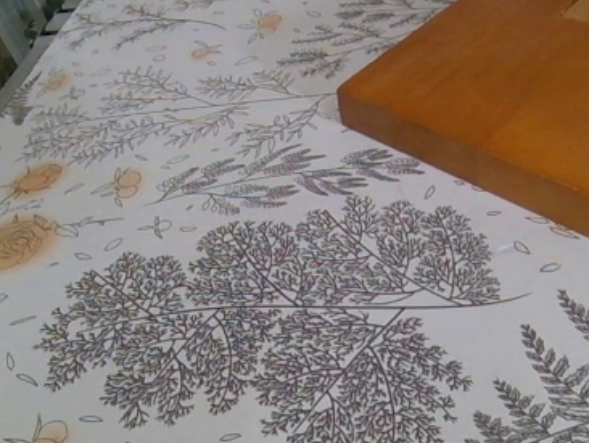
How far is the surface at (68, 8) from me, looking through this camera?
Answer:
450 mm or so.
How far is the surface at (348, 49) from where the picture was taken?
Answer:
Depth: 316 mm.
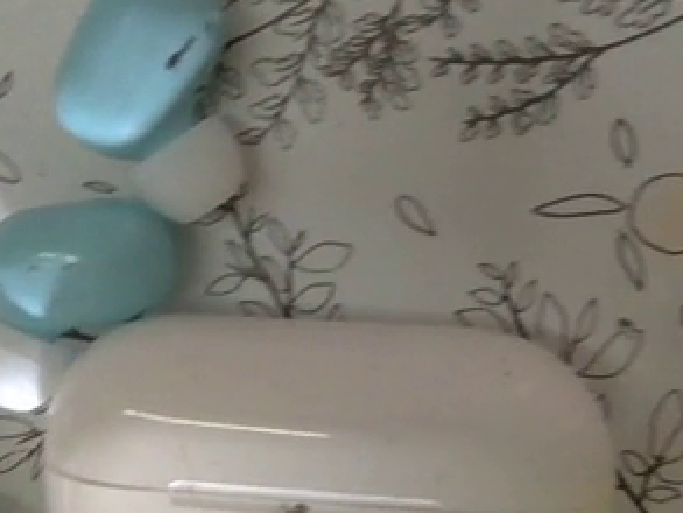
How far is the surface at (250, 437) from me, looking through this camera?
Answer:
92 mm or so.
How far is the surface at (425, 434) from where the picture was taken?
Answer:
Depth: 91 mm.
